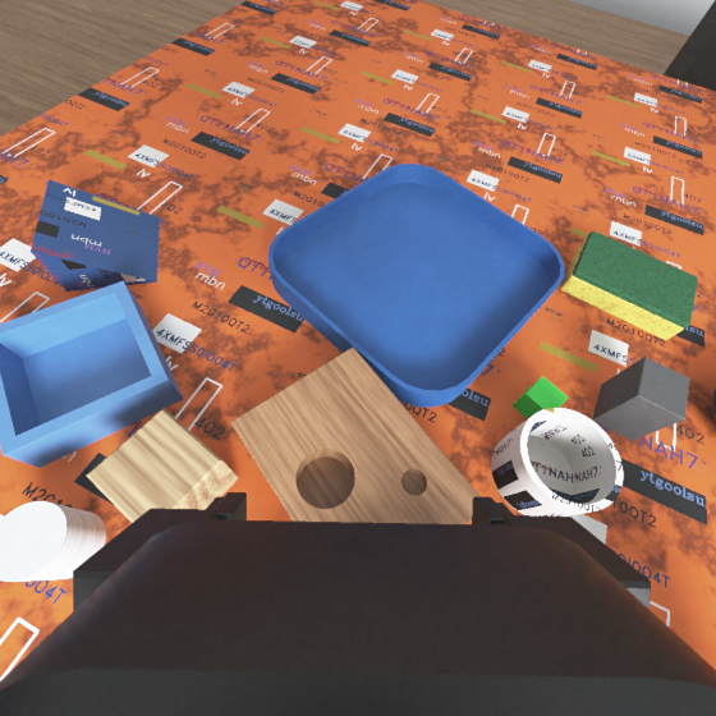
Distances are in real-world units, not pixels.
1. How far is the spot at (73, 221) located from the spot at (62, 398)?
143 mm
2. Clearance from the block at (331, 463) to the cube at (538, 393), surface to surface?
83 mm
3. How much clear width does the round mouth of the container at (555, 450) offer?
54 mm
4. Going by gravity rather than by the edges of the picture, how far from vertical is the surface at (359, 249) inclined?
90 degrees
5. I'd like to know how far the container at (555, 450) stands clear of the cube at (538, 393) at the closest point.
6 mm
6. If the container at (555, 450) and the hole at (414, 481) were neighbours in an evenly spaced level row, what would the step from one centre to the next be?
94 mm
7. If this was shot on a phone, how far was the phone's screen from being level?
30 degrees
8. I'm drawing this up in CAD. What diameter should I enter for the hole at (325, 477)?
35 mm
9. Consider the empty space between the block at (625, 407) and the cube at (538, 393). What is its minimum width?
31 mm
